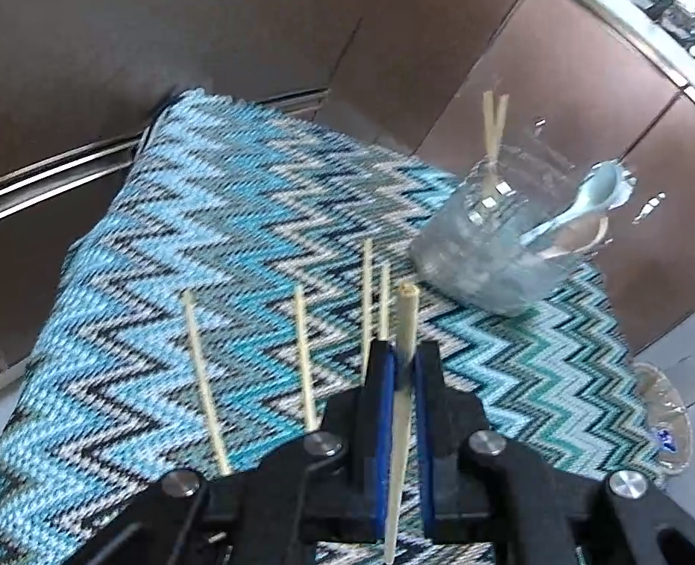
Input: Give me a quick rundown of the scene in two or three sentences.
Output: A black gripper with blue-lined jaws is holding a thin wooden stick over a surface covered with a zigzag-patterned cloth. More sticks lie on the cloth, and a clear container behind them holds a couple of sticks and a light blue spoon. Brown cabinet-like panels are in the background.
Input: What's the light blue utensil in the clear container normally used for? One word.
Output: Eating
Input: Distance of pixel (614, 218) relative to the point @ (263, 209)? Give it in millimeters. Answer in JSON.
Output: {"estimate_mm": 981}
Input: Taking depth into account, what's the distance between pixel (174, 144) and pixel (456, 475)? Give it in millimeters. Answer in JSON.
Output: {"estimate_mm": 409}
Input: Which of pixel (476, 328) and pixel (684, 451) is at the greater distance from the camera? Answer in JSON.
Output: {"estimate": "pixel (684, 451)"}
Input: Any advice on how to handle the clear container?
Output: Grip it gently and keep it upright so the things inside don't spill out.
